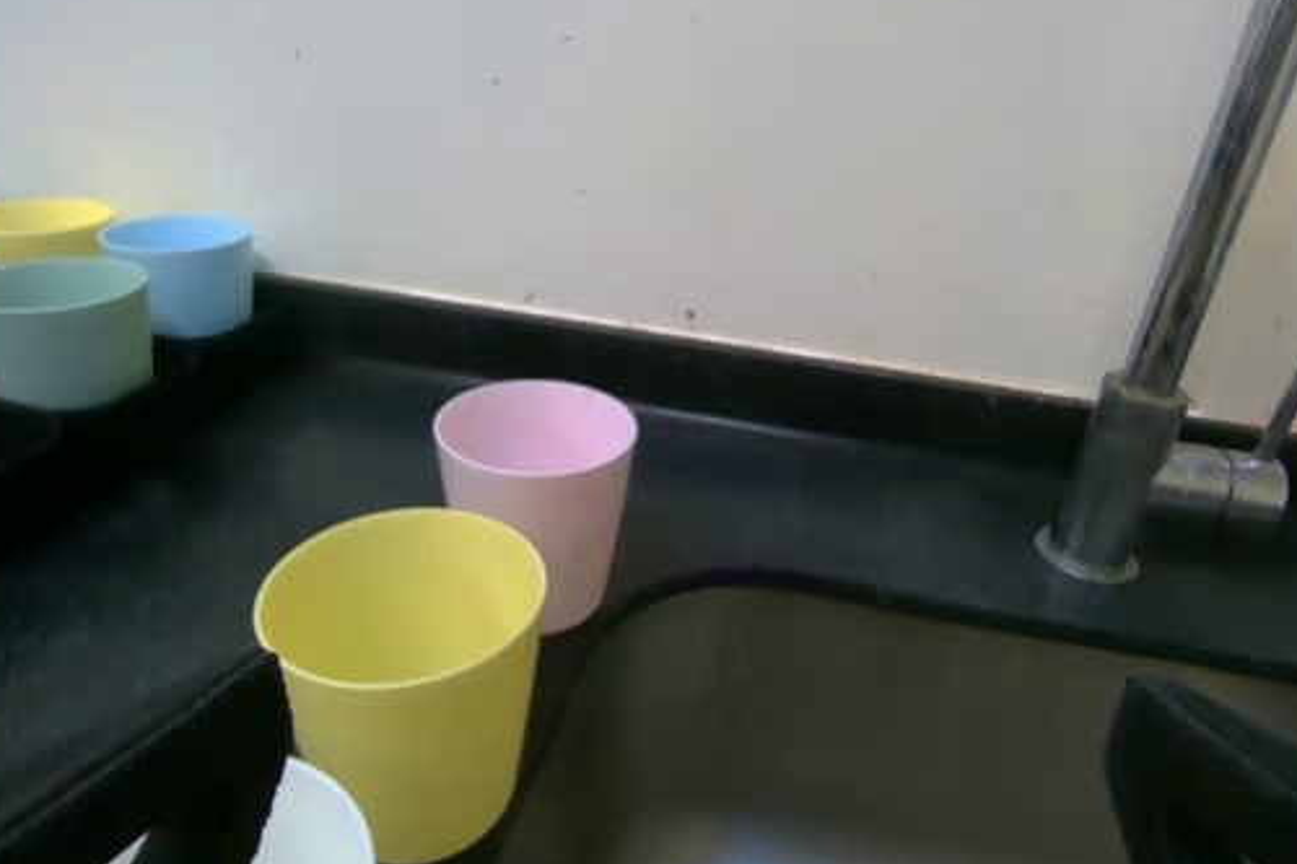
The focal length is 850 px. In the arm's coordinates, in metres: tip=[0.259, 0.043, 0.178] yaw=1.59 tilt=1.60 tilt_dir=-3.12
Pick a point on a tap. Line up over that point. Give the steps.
Tap: pixel (1178, 307)
Where the gripper would land: below the image
Offset right in the image ≈ 0.199 m
Offset up in the image ≈ 0.270 m
Image right, in the arm's axes = (cos(yaw), sin(yaw)) = (cos(1.59), sin(1.59)) = (-0.019, 1.000)
Image up, in the arm's axes = (-sin(yaw), cos(yaw)) = (-1.000, -0.019)
Move = offset right × image right + offset up × image up = 0.199 × (-0.019, 1.000) + 0.270 × (-1.000, -0.019) = (-0.274, 0.194) m
Target = tip + move = (0.259, 0.043) + (-0.274, 0.194) = (-0.015, 0.237) m
Distance to move = √((-0.274)² + 0.194²) = 0.336 m
Lined up before moving (within 0.02 m)? 0.336 ≥ 0.02, so no
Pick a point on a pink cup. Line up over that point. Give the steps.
Pink cup: pixel (535, 496)
Where the gripper would land: below the image
Offset right in the image ≈ -0.057 m
Offset up in the image ≈ 0.177 m
Image right, in the arm's axes = (cos(yaw), sin(yaw)) = (cos(1.59), sin(1.59)) = (-0.019, 1.000)
Image up, in the arm's axes = (-sin(yaw), cos(yaw)) = (-1.000, -0.019)
Move = offset right × image right + offset up × image up = -0.057 × (-0.019, 1.000) + 0.177 × (-1.000, -0.019) = (-0.176, -0.060) m
Target = tip + move = (0.259, 0.043) + (-0.176, -0.060) = (0.083, -0.017) m
Distance to move = √((-0.176)² + (-0.060)²) = 0.186 m
Lined up before moving (within 0.02 m)? 0.186 ≥ 0.02, so no
